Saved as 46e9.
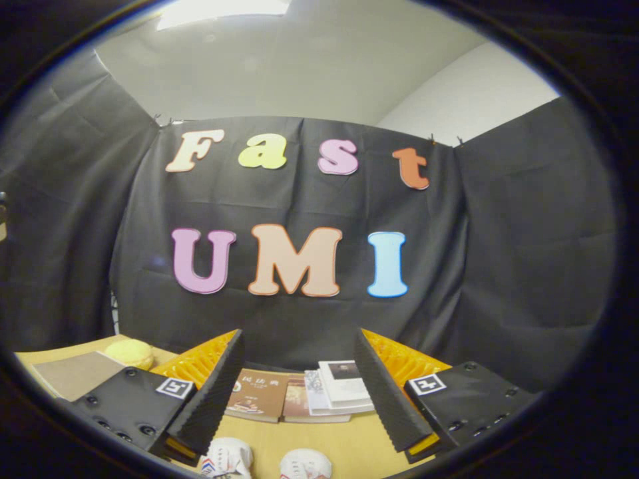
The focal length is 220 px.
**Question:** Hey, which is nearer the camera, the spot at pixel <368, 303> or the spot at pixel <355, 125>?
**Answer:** spot at pixel <368, 303>

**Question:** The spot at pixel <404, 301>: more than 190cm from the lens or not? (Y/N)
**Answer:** N.

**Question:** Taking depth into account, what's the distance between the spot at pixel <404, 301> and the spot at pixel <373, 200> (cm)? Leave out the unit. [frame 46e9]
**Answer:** 51.3

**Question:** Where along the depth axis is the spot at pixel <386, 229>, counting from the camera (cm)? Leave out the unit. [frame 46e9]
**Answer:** 91.1

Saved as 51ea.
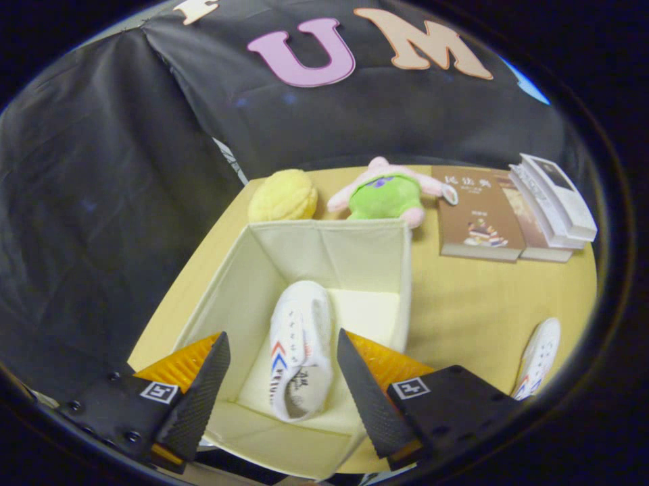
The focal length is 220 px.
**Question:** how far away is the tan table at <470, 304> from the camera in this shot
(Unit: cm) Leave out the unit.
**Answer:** 27.2

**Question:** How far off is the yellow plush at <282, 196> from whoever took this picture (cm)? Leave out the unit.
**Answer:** 44.3

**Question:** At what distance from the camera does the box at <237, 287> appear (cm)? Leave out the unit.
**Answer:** 23.1

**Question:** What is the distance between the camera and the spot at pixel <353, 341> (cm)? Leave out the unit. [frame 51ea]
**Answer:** 12.6

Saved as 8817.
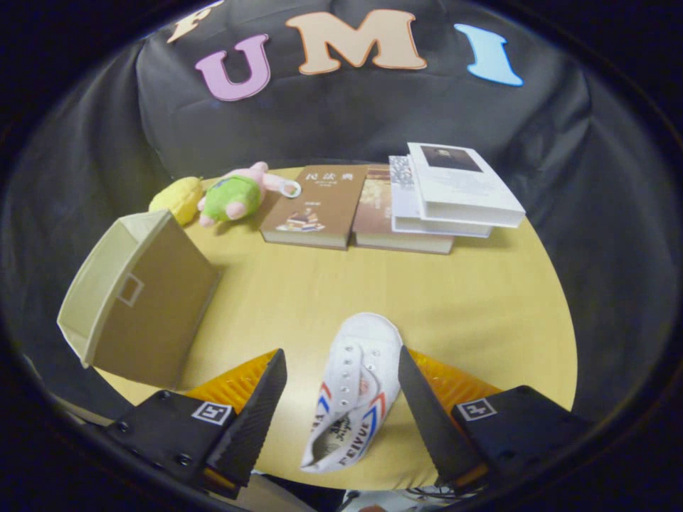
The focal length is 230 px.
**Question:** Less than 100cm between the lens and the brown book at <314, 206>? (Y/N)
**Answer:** Y.

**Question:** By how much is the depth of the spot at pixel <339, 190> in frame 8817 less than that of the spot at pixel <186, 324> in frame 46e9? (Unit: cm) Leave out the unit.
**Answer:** 28.0

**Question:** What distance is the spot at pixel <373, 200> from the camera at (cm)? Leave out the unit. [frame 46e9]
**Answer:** 93.2

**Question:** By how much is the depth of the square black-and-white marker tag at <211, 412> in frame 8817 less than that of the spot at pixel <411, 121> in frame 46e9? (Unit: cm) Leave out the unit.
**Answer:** 138.2

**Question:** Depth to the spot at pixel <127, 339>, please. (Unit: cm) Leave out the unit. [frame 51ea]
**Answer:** 42.5

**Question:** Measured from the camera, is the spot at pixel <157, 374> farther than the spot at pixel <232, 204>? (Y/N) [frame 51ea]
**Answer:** N.

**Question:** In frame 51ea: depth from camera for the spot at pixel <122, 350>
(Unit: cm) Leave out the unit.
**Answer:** 39.8

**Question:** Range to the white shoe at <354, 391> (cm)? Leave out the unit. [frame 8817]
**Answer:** 20.0

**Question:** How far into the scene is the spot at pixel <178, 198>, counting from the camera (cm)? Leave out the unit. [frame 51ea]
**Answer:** 61.0

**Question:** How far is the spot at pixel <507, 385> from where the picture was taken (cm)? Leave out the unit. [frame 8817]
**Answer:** 19.9

